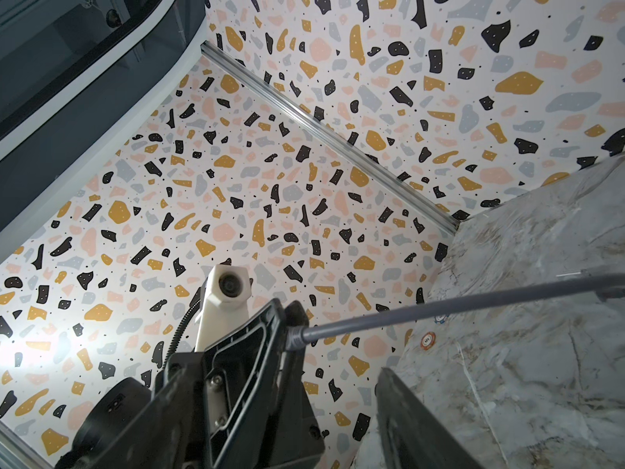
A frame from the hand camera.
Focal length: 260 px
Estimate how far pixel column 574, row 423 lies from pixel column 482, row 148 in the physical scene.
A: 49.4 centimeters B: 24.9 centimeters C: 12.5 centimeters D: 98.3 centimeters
A

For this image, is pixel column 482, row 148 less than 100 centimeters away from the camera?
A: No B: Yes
B

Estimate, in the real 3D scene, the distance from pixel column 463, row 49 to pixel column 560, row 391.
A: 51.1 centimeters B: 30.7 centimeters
A

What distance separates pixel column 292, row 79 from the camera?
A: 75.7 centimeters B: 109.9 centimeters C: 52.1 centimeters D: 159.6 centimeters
A

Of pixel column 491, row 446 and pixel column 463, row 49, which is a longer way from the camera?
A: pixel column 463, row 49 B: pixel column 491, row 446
A

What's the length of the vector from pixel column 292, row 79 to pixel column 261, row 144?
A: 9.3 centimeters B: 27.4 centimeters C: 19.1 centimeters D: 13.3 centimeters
C

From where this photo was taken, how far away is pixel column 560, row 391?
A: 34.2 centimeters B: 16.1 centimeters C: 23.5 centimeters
A

